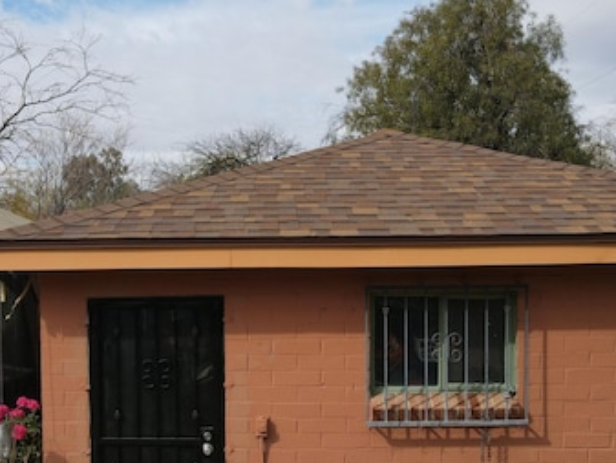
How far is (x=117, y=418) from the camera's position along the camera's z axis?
5.17m

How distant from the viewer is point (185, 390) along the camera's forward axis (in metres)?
5.17

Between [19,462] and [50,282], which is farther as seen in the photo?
[19,462]

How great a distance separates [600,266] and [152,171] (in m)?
28.0

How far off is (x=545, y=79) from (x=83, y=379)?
18454 millimetres

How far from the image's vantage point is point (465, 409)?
5078mm

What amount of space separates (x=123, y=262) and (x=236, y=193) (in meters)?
1.15

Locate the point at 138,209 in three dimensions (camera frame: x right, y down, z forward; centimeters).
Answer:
(-117, -15, 537)

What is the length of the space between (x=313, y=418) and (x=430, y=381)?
0.81 m

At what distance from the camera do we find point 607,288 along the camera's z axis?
5.20m

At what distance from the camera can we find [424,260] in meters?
4.87

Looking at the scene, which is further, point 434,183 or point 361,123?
point 361,123

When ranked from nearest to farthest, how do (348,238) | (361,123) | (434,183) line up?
(348,238)
(434,183)
(361,123)

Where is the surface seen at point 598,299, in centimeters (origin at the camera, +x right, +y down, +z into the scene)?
(190, 45, 520)

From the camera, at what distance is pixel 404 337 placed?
5.17 m

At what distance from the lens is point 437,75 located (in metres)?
21.2

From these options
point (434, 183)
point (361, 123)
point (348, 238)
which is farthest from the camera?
point (361, 123)

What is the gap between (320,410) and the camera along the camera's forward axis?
514 cm

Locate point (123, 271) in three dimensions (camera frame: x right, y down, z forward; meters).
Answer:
(-1.21, 0.27, 5.12)

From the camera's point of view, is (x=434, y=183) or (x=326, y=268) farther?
(x=434, y=183)

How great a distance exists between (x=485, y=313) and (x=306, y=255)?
1270 mm

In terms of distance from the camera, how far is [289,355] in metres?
5.15

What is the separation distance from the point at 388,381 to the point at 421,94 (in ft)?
56.0
